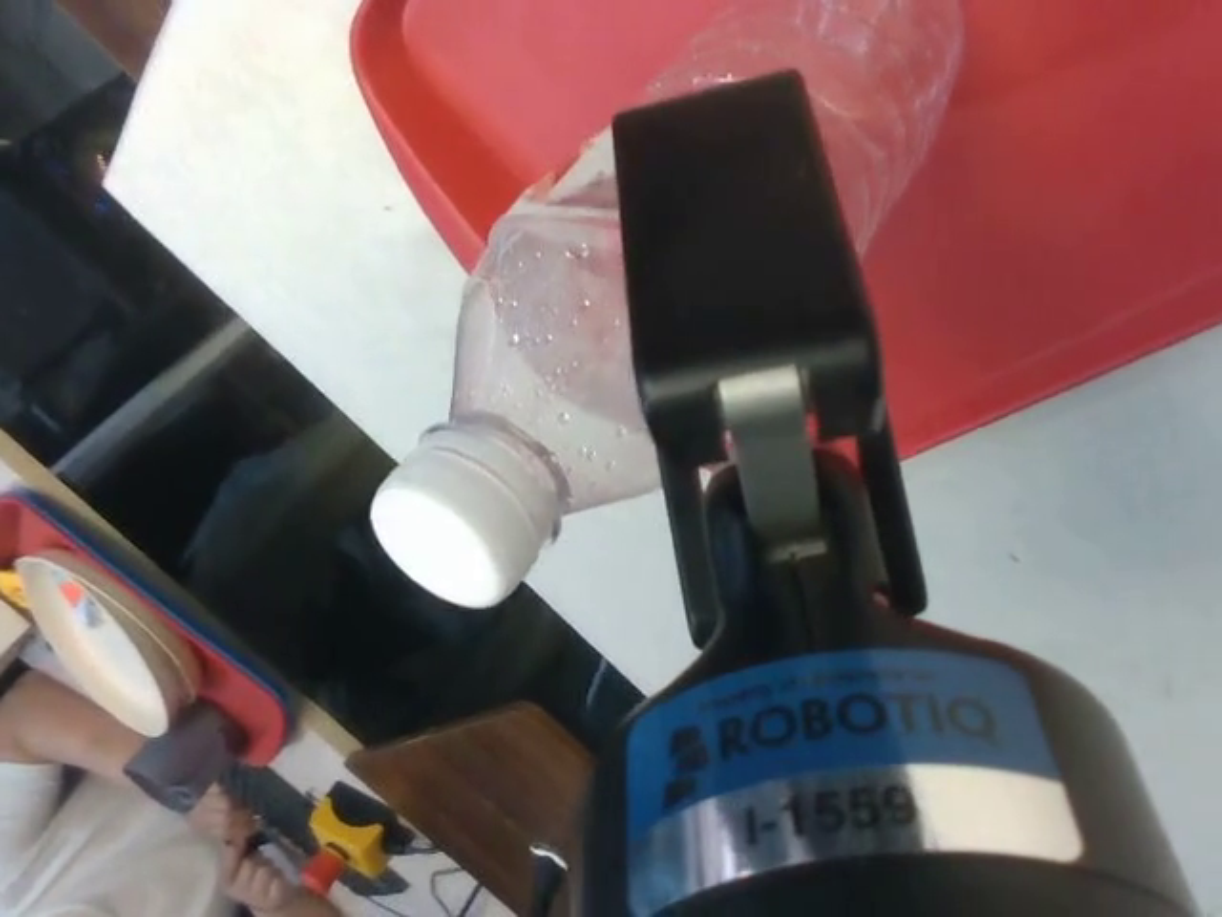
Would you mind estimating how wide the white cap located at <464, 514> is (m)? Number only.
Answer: 0.03
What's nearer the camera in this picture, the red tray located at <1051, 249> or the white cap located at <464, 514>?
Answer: white cap
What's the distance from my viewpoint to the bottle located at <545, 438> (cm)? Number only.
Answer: 22
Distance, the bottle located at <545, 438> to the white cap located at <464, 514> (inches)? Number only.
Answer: 1
